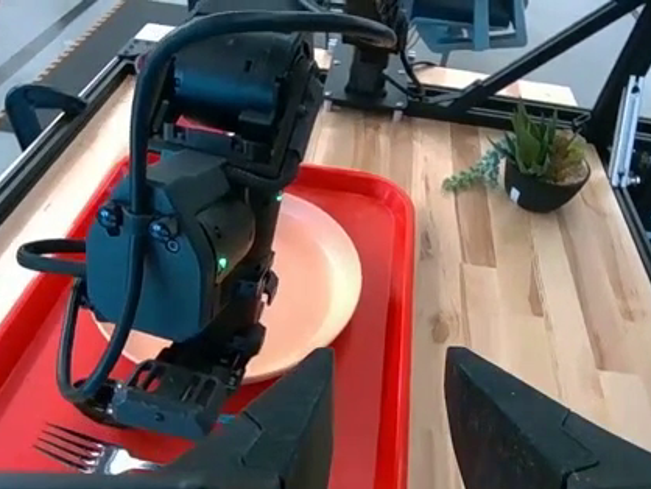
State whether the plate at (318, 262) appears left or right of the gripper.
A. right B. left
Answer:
B
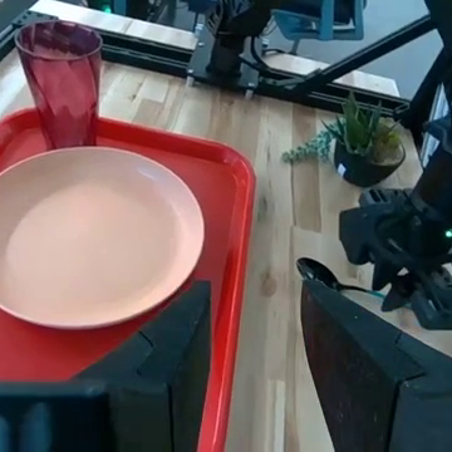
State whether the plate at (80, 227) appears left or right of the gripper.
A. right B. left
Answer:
B
